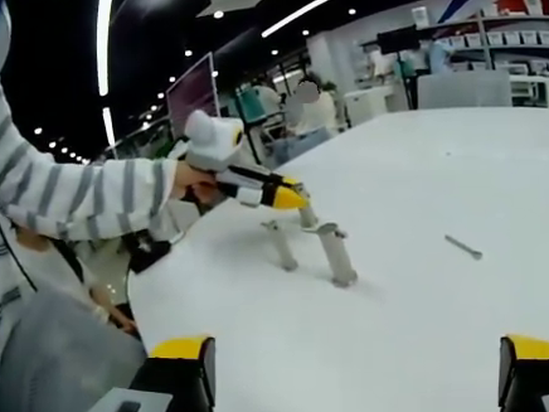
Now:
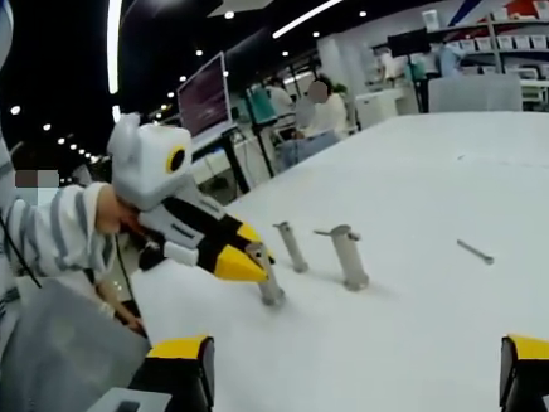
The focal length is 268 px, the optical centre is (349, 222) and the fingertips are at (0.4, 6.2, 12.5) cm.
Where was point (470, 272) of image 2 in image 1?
[458, 267]
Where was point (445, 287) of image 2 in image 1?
[433, 283]
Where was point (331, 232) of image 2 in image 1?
[318, 230]
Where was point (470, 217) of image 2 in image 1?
[458, 212]
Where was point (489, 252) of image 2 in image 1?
[477, 247]
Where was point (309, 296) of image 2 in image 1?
[298, 294]
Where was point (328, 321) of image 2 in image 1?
[316, 319]
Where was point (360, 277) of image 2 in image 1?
[349, 274]
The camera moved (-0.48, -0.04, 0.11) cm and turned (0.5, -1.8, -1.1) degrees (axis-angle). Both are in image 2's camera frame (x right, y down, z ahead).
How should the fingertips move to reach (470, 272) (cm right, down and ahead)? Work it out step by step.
In image 1: (458, 267)
Lens distortion: too large to triangulate
Estimated depth: about 23.8 cm
Right of the camera: about 11.7 cm
Down from the camera: about 4.8 cm
Offset = (right, down, depth) - fingertips = (11.7, 4.8, 23.8) - (0.4, 6.2, 12.5) = (11.3, -1.4, 11.3) cm
Between the fingers? no
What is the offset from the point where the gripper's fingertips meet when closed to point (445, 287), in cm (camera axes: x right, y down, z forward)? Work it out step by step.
In image 1: (433, 283)
Lens distortion: small
With the camera's turn undone = (433, 283) rotated by (-0.5, 1.8, 1.1) degrees = (441, 288)
Shift in x = 441 - 445 = -4 px, too small to triangulate
Estimated depth: about 23.1 cm
Right of the camera: about 8.8 cm
Down from the camera: about 6.0 cm
Offset = (right, down, depth) - fingertips = (8.8, 6.0, 23.1) - (0.4, 6.2, 12.5) = (8.4, -0.2, 10.6) cm
Between the fingers? no
